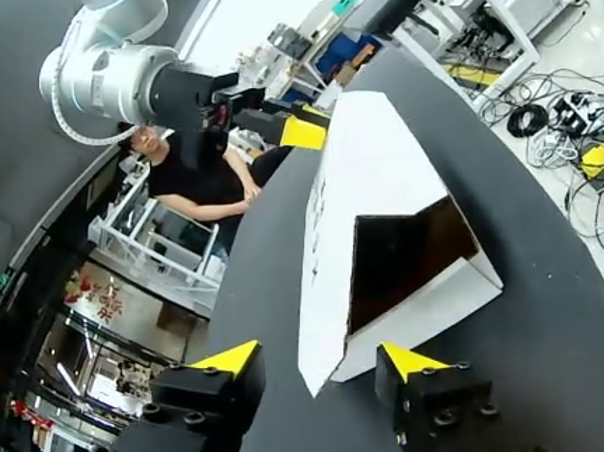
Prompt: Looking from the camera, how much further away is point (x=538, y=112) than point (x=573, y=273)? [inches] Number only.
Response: 31.7

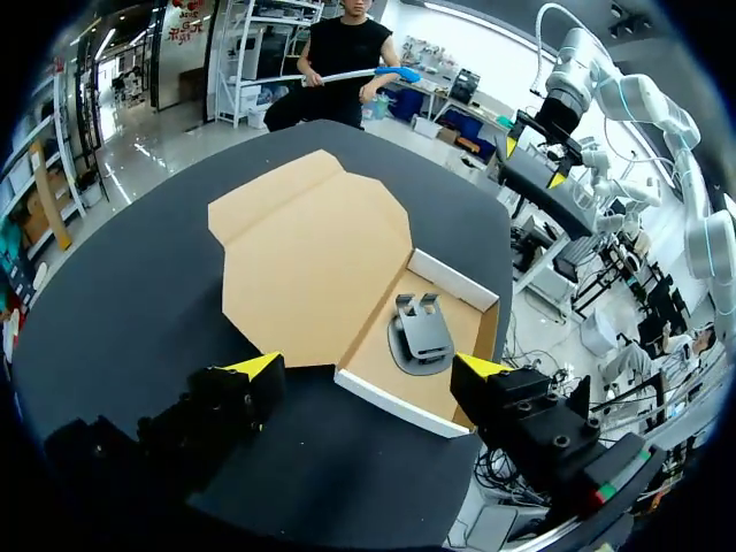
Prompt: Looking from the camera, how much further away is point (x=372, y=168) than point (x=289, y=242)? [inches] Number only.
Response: 12.4

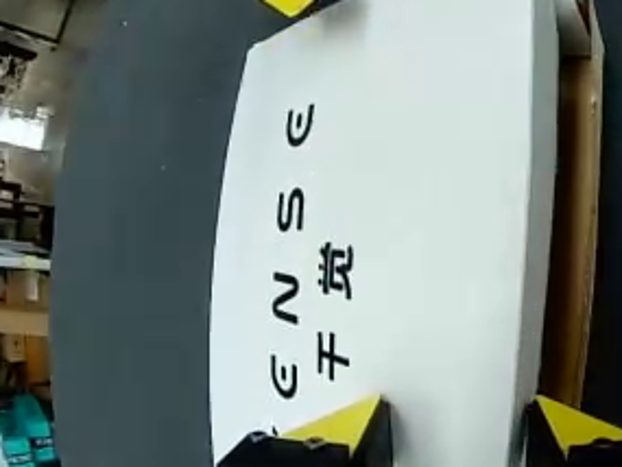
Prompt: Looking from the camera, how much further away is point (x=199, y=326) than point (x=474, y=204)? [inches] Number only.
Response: 6.8

